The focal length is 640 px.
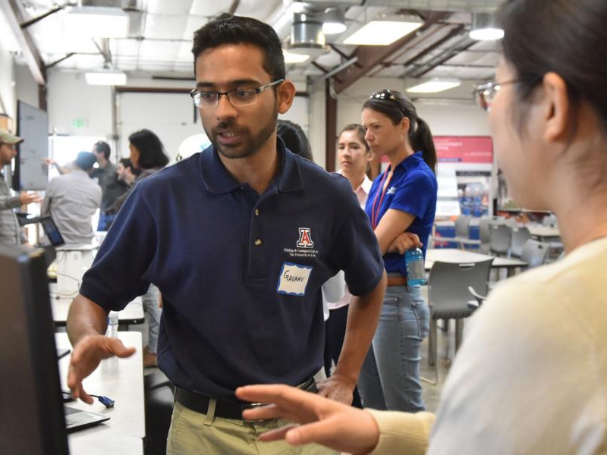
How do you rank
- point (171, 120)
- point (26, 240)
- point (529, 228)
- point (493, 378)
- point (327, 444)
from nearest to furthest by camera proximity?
point (493, 378) < point (327, 444) < point (26, 240) < point (529, 228) < point (171, 120)

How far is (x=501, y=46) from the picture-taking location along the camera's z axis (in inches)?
29.9

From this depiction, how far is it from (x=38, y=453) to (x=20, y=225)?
571 cm

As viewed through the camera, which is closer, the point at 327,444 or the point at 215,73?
the point at 327,444

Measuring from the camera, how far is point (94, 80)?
10.0 meters

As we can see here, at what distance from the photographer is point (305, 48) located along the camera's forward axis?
716 centimetres

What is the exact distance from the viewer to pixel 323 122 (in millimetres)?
12786

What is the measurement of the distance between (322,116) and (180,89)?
2795mm

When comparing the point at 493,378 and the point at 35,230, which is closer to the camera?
the point at 493,378

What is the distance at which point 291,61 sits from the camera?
355 inches

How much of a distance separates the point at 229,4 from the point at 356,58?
3.58 m

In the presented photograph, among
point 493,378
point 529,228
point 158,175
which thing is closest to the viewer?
point 493,378

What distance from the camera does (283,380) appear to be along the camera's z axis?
1.42 m

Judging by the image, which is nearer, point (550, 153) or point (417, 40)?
point (550, 153)

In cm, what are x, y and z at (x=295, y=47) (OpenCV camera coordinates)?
(-9, -198, 703)

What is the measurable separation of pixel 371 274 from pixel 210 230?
0.46m

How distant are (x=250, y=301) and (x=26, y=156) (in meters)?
6.90

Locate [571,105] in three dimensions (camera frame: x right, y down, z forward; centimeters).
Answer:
(28, -13, 67)

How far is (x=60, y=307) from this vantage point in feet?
10.8

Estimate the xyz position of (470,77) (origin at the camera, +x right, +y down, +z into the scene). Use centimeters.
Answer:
(341, -307, 1309)

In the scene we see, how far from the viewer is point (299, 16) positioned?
6.94 m

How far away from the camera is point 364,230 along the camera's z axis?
5.29ft

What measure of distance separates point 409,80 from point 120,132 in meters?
5.84
